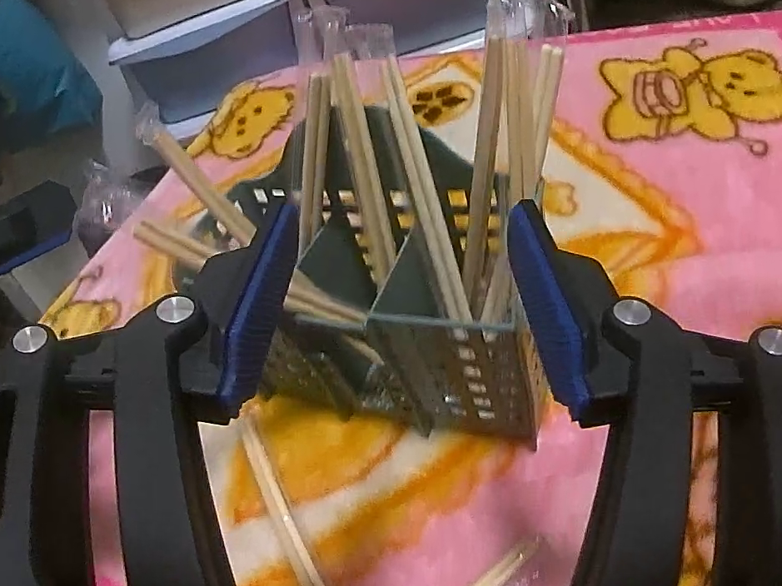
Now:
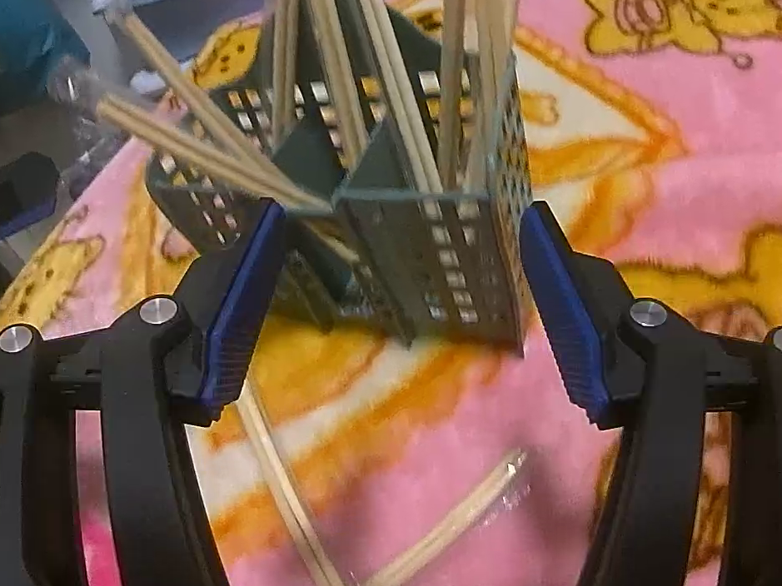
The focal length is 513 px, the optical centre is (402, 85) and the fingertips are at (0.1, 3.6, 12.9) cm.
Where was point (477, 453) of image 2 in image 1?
[491, 540]
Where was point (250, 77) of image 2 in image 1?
[277, 177]
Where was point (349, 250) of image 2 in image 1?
[371, 349]
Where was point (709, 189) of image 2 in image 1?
[721, 288]
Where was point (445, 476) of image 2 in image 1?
[459, 560]
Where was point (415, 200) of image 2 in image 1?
[444, 326]
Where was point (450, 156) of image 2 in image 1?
[476, 265]
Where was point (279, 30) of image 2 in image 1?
[309, 140]
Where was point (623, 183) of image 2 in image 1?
[638, 281]
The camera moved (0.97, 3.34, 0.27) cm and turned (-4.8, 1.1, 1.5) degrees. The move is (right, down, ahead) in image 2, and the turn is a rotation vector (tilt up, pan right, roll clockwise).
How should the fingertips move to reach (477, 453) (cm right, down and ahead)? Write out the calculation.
In image 1: (491, 540)
Lens distortion: too large to triangulate
Depth ≈ 17.6 cm
Right of the camera ≈ 3.2 cm
Down from the camera ≈ 15.7 cm
From the fingertips = (right, down, depth) - fingertips = (3.2, 15.7, 17.6) - (0.1, 3.6, 12.9) = (3.1, 12.1, 4.7) cm
Would closing now pinch that exact spot? no
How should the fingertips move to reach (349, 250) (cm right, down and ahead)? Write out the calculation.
In image 1: (371, 349)
Lens distortion: too large to triangulate
Depth ≈ 21.1 cm
Right of the camera ≈ -2.3 cm
Down from the camera ≈ 7.1 cm
From the fingertips = (right, down, depth) - fingertips = (-2.3, 7.1, 21.1) - (0.1, 3.6, 12.9) = (-2.4, 3.5, 8.2) cm
Would closing now pinch that exact spot? no
